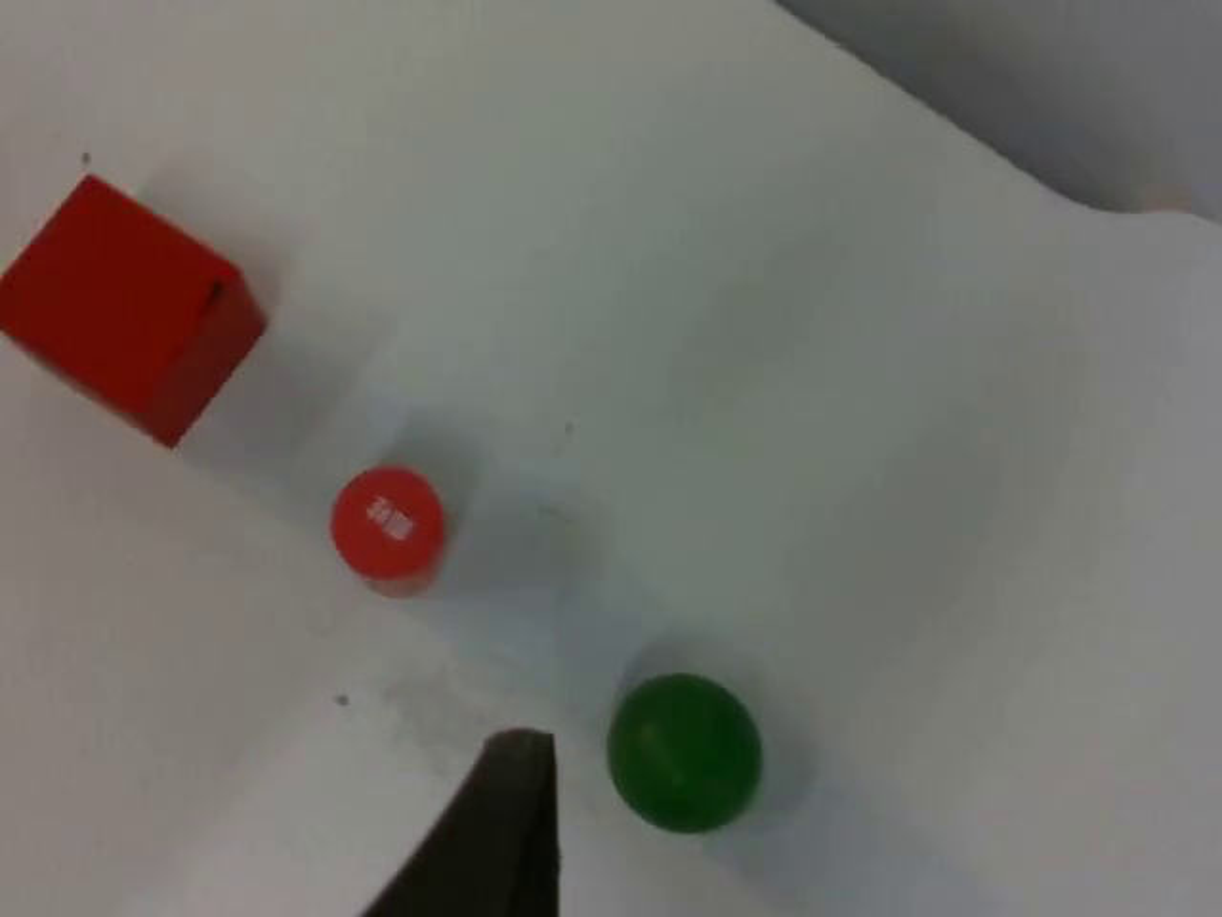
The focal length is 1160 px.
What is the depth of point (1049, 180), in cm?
45.5
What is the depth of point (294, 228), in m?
0.364
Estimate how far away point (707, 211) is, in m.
0.386
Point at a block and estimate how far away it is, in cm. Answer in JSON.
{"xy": [117, 300], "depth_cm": 30.2}
